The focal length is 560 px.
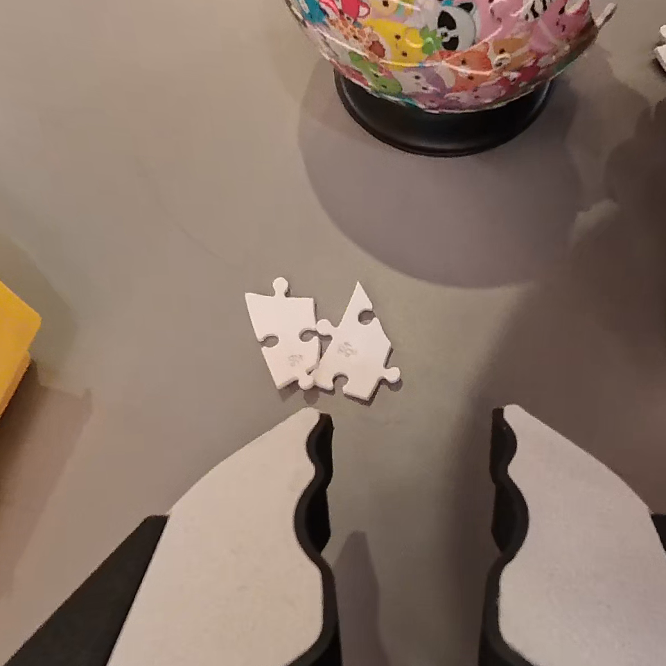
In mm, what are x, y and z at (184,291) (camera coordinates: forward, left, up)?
(228, 53, 12)

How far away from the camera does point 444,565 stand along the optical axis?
167mm

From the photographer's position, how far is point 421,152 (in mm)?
238

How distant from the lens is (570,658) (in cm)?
5.8

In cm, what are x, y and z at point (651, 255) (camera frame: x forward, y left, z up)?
(20.6, -12.1, 2.8)

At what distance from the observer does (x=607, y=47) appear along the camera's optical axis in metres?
0.251

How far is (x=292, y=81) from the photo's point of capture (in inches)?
10.45

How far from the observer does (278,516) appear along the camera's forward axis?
90 millimetres

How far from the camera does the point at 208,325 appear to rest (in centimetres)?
22.0

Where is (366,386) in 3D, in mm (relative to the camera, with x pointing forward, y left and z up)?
(197, -13, -20)

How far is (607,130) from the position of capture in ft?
0.764

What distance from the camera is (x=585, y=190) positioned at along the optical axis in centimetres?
22.2
